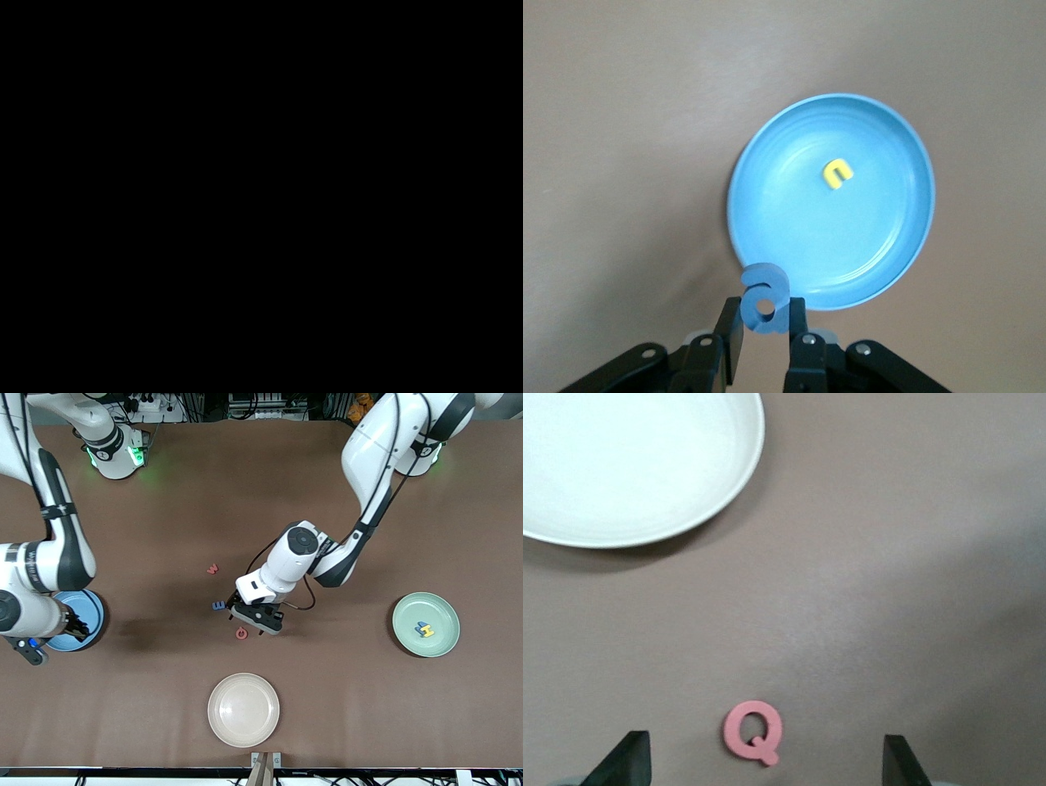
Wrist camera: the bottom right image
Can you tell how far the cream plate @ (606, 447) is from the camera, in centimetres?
Roughly 26.7 cm
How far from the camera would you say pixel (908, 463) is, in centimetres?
Roughly 32.5 cm
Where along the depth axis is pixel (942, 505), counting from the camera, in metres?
Roughly 0.319 m
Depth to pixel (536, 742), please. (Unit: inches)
Roughly 8.0 in
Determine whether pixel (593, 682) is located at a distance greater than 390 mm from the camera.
Nope
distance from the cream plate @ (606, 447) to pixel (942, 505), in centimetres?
Roughly 25.3 cm
